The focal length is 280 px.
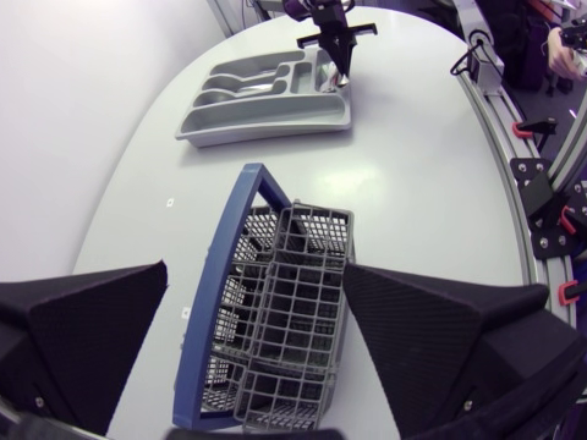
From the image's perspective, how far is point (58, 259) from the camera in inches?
18.72

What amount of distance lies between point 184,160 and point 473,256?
578mm

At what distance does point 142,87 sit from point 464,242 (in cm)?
95.4

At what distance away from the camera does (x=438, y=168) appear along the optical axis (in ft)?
1.315

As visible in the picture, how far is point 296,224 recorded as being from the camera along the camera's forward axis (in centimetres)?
29.3

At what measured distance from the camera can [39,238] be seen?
16.83 inches

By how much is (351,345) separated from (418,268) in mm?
132

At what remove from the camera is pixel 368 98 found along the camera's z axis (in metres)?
0.511

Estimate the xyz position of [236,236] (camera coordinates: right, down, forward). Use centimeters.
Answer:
(-3.7, 1.1, 18.0)

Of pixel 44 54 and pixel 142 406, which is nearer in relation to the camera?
pixel 142 406

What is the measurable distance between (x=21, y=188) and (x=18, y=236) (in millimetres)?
106

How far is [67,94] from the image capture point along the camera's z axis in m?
0.469

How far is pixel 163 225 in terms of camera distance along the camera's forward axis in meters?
0.491

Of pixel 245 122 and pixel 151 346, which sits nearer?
pixel 151 346

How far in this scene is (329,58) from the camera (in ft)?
1.949

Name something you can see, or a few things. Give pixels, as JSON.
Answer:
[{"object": "basket", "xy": [284, 307]}]

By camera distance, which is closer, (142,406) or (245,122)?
(142,406)

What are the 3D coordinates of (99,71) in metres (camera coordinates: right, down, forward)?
(-0.535, -0.418, 0.556)
